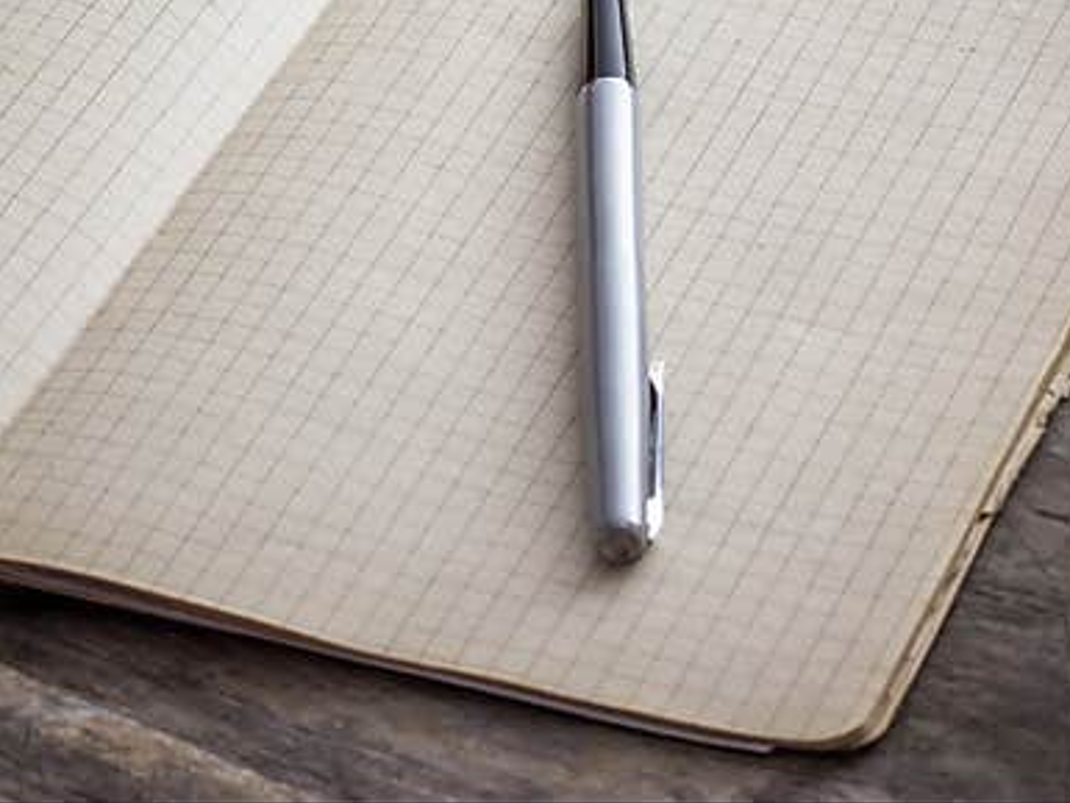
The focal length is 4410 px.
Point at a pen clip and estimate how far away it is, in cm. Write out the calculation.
Pixel: (654, 448)
Edges: (648, 540), (657, 359)
Size in the image = √((657 − 648)² + (540 − 359)²) = 181 px
Actual size ≈ 2.7 cm
Distance from the camera = focal length × actual size ÷ size in the image = 4410 × 2.7 ÷ 181 = 65.8 cm
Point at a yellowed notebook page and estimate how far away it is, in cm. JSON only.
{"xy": [779, 279], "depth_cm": 68.9}
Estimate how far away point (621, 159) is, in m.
0.700
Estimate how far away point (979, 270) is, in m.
0.687
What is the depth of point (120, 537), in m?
0.663
